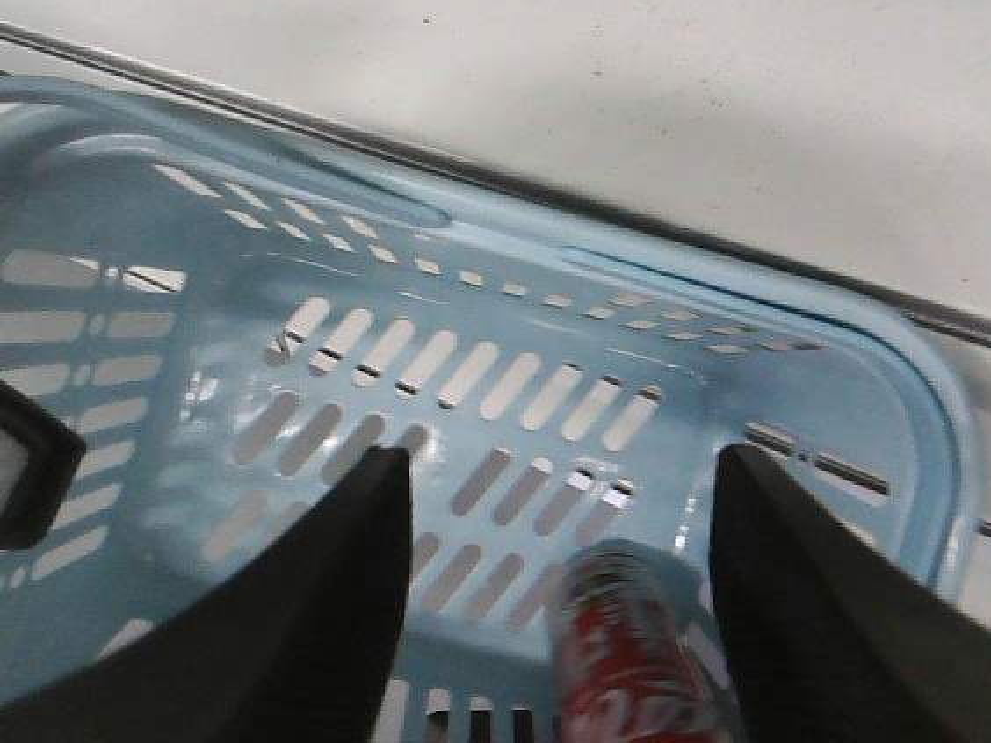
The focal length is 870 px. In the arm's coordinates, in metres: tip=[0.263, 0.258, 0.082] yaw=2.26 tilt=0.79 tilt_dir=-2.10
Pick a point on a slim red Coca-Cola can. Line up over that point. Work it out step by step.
Slim red Coca-Cola can: at (635, 689)
Where the gripper would land: (711, 563)
Error right in the picture ≈ -0.037 m
Error up in the picture ≈ -0.037 m
Picture right, in the arm's axes = (cos(yaw), sin(yaw)) = (cos(2.26), sin(2.26)) = (-0.636, 0.772)
Picture up, in the arm's axes = (-sin(yaw), cos(yaw)) = (-0.772, -0.636)
Move = error right · picture right + error up · picture up = -0.037 · (-0.636, 0.772) + (-0.037) · (-0.772, -0.636) = (0.052, -0.005) m
New position = tip + move = (0.263, 0.258) + (0.052, -0.005) = (0.315, 0.253) m
Length of the move = √(0.052² + (-0.005)²) = 0.052 m
Lined up before moving (within 0.02 m)? 0.052 ≥ 0.02, so no
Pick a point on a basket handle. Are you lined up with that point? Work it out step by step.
Basket handle: at (208, 141)
Where the gripper would land: (711, 563)
Error right in the picture ≈ -0.094 m
Error up in the picture ≈ 0.088 m
Picture right, in the arm's axes = (cos(yaw), sin(yaw)) = (cos(2.26), sin(2.26)) = (-0.636, 0.772)
Picture up, in the arm's axes = (-sin(yaw), cos(yaw)) = (-0.772, -0.636)
Move = error right · picture right + error up · picture up = -0.094 · (-0.636, 0.772) + 0.088 · (-0.772, -0.636) = (-0.008, -0.129) m
New position = tip + move = (0.263, 0.258) + (-0.008, -0.129) = (0.255, 0.129) m
Length of the move = √((-0.008)² + (-0.129)²) = 0.129 m
Lined up (within 0.02 m)? 0.129 ≥ 0.02, so no
